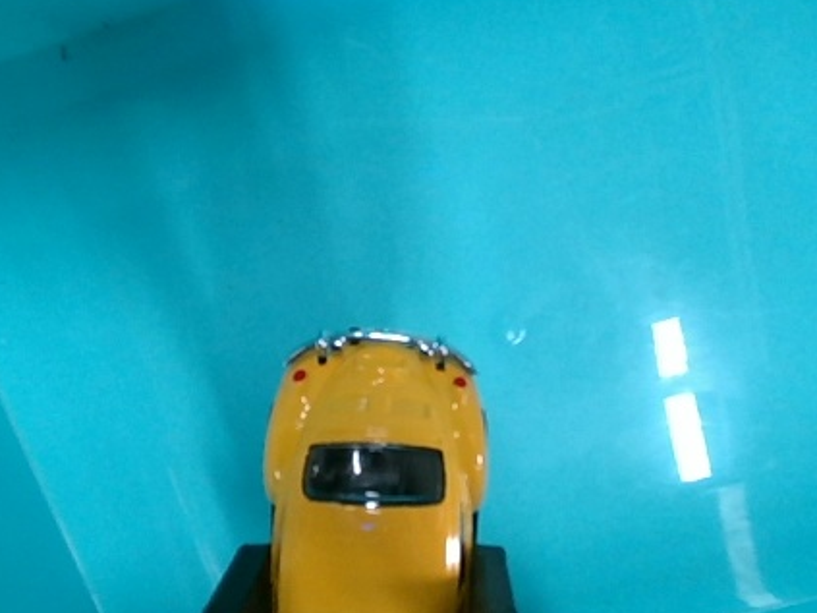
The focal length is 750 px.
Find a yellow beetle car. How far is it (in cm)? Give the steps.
Location: (377, 430)
Endpoints: (273, 553), (470, 557)
Span in the image = √((470 − 273)² + (557 − 553)²) = 197 px
True span ≈ 3.7 cm
Distance from the camera = focal length × true span ÷ span in the image = 750 × 3.7 ÷ 197 = 14.1 cm
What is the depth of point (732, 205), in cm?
20.4
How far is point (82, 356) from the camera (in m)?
0.216
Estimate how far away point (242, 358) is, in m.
0.216
